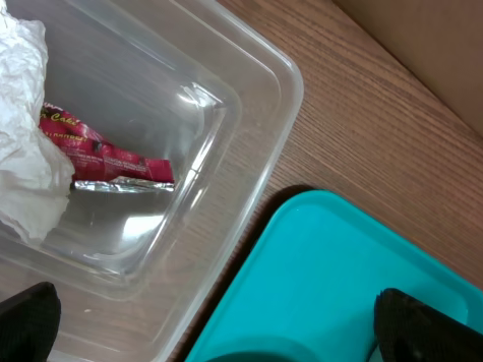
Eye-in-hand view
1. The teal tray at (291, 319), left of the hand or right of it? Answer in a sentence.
Relative to the gripper, the teal tray is on the right.
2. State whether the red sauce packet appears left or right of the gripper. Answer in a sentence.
Measured against the claw, the red sauce packet lies left.
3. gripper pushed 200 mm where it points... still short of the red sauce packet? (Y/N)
N.
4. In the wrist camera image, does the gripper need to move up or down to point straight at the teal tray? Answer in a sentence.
Going by the hand-eye camera, the hand must shift toward the teal tray down.
